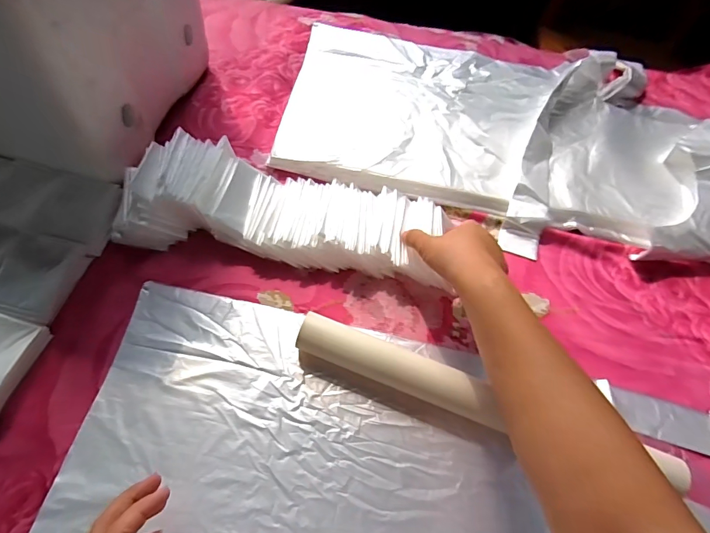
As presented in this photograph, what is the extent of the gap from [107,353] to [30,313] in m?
0.081

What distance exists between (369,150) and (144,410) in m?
0.402

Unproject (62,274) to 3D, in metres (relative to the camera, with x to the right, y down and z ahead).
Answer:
(-0.305, 0.009, 0.388)

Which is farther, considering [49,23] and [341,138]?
[341,138]

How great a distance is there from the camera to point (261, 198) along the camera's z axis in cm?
45.2

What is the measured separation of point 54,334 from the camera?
0.371 metres

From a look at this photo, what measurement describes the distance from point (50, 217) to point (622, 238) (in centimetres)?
67.6

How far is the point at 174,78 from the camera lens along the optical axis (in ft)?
1.709

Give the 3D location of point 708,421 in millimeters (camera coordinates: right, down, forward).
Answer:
(342, 152, 406)

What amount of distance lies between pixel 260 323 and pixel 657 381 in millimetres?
419

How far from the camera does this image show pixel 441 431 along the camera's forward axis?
0.380 meters

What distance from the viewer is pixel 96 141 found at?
1.342ft

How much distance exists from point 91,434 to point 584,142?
69.4 cm

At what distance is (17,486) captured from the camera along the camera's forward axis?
304mm

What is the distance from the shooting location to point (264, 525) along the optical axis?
0.317 meters

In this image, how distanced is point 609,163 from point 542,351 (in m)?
0.407

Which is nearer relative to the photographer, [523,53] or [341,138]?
[341,138]

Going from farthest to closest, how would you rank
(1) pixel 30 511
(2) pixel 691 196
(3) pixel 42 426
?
(2) pixel 691 196 > (3) pixel 42 426 > (1) pixel 30 511

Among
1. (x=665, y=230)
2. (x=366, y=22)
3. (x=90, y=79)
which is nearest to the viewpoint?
(x=90, y=79)

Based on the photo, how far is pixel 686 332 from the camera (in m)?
0.469

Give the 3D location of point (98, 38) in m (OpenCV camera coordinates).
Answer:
(-0.247, -0.217, 0.375)

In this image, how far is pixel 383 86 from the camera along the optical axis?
0.607 meters
